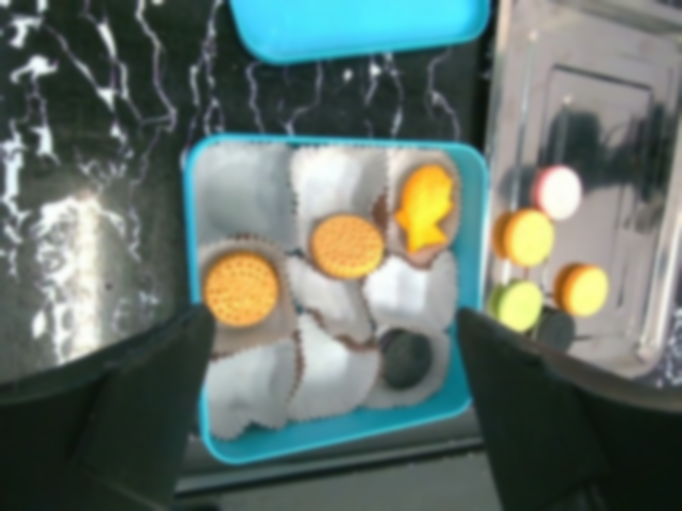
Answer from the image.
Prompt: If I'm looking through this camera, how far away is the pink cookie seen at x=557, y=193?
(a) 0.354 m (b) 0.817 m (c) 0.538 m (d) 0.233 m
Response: (a)

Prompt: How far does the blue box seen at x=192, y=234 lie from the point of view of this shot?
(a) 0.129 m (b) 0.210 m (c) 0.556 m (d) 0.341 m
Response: (b)

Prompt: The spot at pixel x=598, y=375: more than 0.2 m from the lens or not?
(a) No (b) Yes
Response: (a)

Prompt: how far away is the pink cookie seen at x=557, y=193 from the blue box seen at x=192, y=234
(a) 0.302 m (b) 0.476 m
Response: (a)

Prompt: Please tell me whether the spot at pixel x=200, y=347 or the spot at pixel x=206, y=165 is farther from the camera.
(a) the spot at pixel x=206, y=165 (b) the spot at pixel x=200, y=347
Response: (a)

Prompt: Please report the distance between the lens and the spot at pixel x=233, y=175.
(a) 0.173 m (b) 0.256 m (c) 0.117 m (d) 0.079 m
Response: (b)

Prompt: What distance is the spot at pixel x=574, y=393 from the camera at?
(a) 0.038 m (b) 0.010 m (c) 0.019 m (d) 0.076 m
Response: (d)

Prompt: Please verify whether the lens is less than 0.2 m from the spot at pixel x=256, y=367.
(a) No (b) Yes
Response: (a)

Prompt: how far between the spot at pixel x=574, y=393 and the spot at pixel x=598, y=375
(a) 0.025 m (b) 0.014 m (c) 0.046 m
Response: (b)

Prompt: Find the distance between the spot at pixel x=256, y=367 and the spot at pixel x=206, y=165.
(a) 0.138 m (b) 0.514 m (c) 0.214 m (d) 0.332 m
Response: (a)

